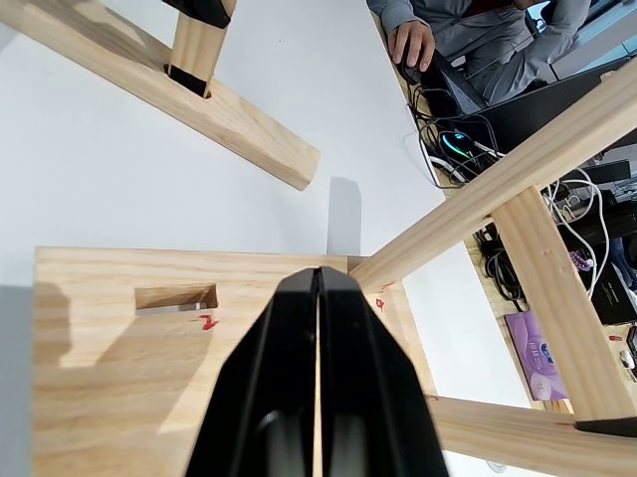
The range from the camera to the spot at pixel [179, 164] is 0.197 m.
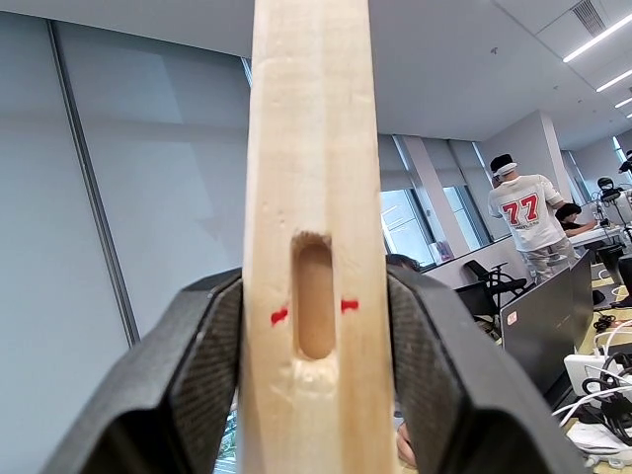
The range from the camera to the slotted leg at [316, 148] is 0.088 m.
